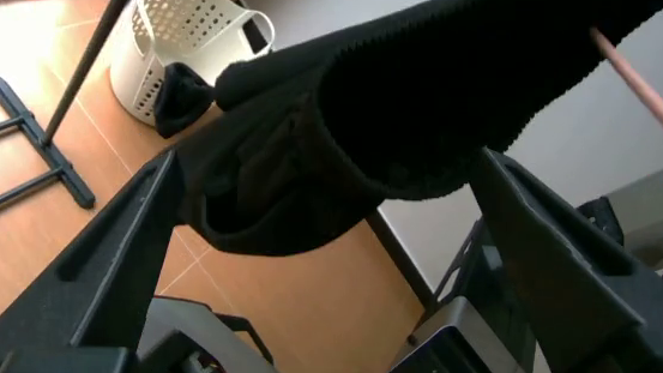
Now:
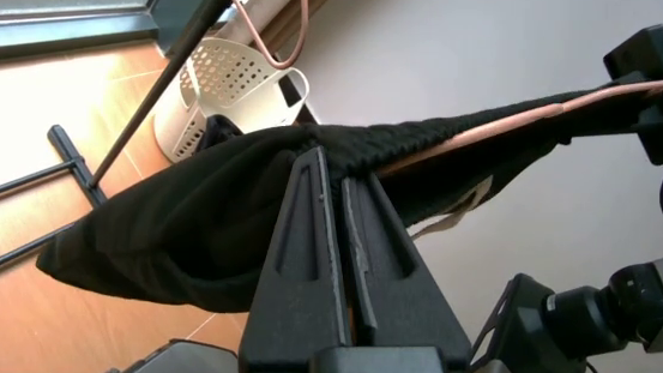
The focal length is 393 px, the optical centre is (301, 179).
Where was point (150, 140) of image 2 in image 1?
[106, 93]
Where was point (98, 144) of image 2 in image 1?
[47, 98]
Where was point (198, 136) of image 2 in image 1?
[157, 86]
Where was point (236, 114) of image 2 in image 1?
[199, 62]
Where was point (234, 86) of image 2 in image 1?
[195, 33]
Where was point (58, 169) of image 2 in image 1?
[5, 126]
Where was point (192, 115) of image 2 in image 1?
[149, 64]
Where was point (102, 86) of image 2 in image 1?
[48, 34]
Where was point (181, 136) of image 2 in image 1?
[140, 87]
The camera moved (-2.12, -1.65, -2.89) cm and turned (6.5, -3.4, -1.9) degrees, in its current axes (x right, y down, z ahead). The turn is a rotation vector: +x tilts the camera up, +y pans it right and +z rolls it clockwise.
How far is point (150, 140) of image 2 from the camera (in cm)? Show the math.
Match in image 1: (106, 93)
Lens distortion: small
With the camera's turn undone = (106, 93) rotated by (-6.5, 3.4, 1.9) degrees = (140, 135)
Parallax in x = 140 - 150 = -10 px
Pixels from centre = 140 - 301 = -161 px
Depth = (focal length * move right - pixels from centre * move ahead) / parallax = (393 * (-2.12) - (-161) * (-2.89)) / (-10) = (-833.16 - 465.29) / (-10) = -1298.45 / (-10) = 129.8 cm
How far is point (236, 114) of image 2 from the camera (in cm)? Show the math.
Match in image 1: (199, 62)
Lens distortion: small
With the camera's turn undone = (199, 62) rotated by (-6.5, 3.4, 1.9) degrees = (229, 108)
Parallax in x = 229 - 236 = -7 px, too small to triangulate
Depth by eye: about 145.6 cm
